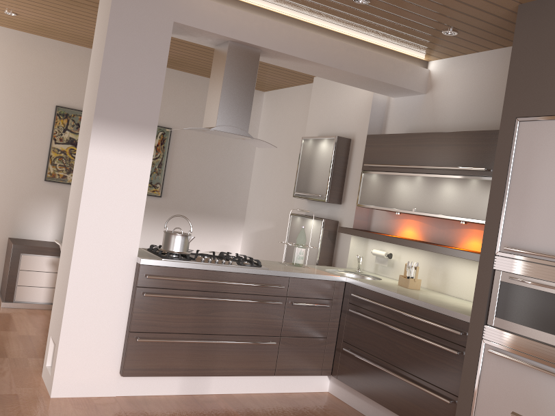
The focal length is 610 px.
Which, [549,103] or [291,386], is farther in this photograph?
[291,386]

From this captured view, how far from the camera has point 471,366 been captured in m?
3.40

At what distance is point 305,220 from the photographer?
566 cm

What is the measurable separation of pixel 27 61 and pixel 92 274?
133 inches

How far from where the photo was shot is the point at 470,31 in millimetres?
4004

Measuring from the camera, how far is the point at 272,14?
4219mm

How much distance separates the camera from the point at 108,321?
151 inches

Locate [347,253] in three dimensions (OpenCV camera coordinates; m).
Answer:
(0.61, 0.40, 5.30)

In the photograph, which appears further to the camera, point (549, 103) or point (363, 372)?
point (363, 372)

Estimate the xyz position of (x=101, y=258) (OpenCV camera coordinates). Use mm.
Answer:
(-1093, 315, 3770)

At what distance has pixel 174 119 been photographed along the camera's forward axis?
695 centimetres

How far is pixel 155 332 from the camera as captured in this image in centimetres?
390

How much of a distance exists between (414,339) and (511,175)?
48.0 inches

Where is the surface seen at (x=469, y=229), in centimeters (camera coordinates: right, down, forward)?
(136, 15, 432)

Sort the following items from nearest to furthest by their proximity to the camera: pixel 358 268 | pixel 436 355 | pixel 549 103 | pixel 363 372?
pixel 549 103, pixel 436 355, pixel 363 372, pixel 358 268

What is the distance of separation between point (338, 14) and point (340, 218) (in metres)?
1.97

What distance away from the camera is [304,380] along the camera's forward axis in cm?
457

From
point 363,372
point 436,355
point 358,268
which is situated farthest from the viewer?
point 358,268

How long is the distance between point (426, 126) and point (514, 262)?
187 centimetres

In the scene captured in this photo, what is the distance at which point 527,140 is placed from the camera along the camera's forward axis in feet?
10.7

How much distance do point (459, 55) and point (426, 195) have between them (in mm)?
1163

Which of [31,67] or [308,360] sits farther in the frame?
[31,67]

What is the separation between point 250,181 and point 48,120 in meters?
2.43
